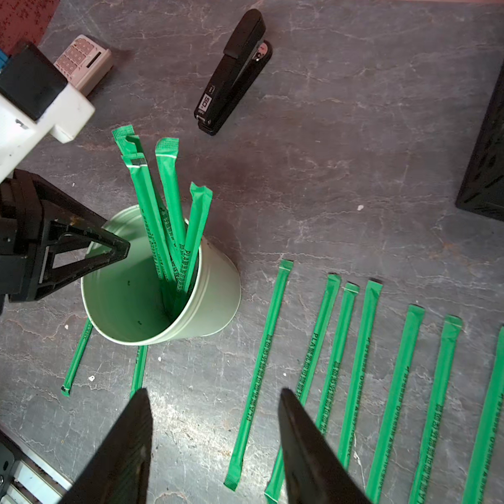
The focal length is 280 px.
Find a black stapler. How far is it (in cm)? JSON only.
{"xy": [248, 51], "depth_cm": 37.7}
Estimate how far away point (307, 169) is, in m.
0.365
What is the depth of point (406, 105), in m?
0.348
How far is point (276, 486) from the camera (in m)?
0.297
